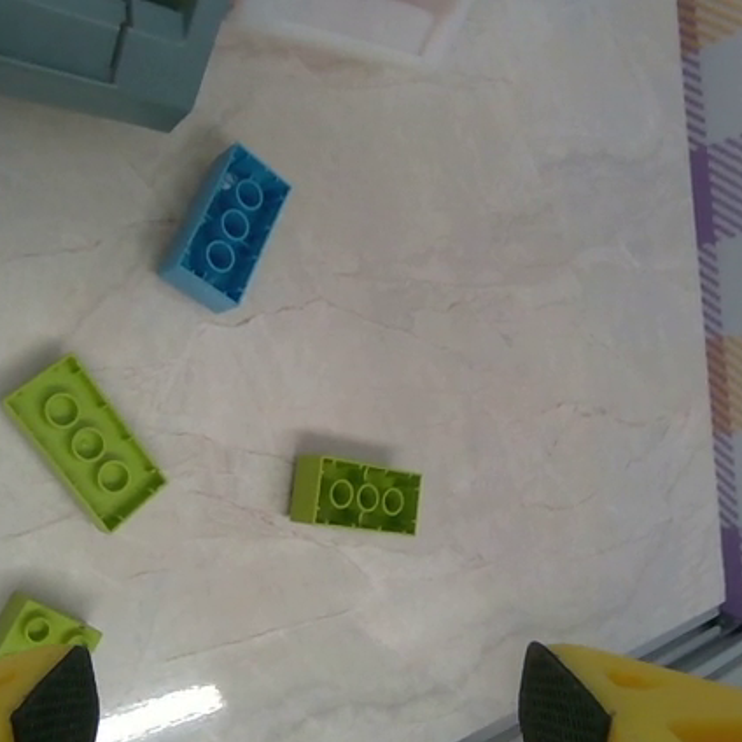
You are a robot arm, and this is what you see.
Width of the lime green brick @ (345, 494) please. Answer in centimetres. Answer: 3.1 centimetres.
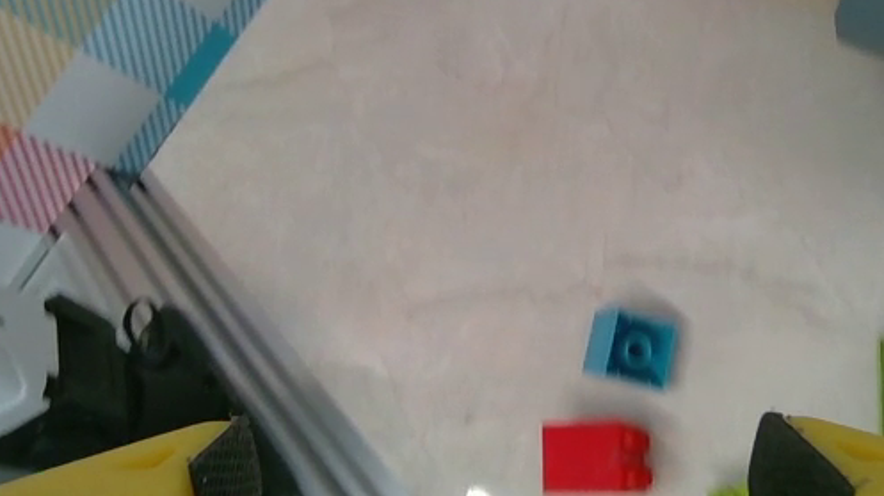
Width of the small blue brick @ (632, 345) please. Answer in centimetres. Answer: 3.9 centimetres.
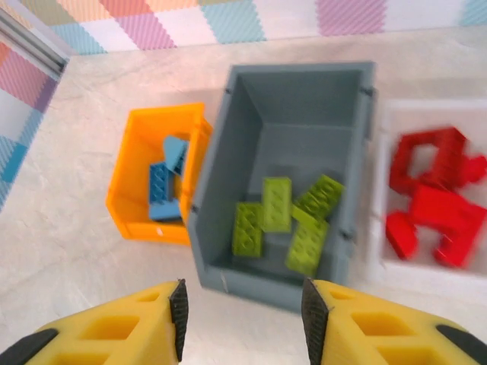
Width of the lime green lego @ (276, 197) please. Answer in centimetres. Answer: 3.4 centimetres.
